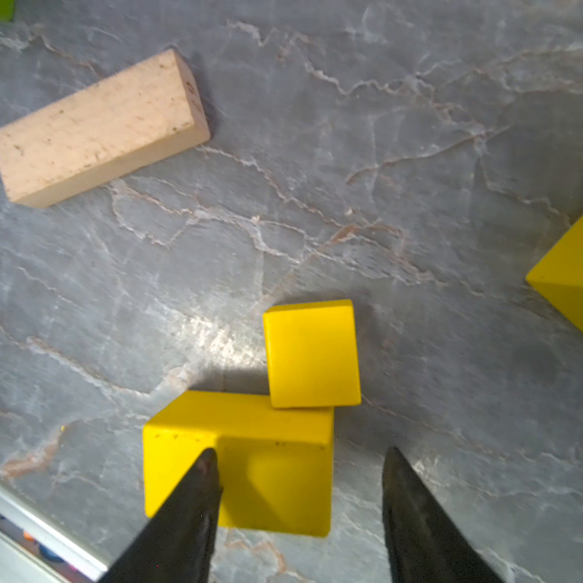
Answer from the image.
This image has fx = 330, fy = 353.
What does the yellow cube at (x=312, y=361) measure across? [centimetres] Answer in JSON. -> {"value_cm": 2.9}
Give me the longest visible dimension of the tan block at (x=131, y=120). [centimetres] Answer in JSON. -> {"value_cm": 7.6}
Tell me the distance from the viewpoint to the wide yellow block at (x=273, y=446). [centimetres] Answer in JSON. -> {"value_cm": 9.2}
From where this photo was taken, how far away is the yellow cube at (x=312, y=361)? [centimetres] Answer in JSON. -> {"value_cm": 10.4}
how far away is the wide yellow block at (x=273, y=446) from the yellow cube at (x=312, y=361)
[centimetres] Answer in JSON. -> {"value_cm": 2.6}
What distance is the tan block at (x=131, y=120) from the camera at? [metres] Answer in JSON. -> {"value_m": 0.109}
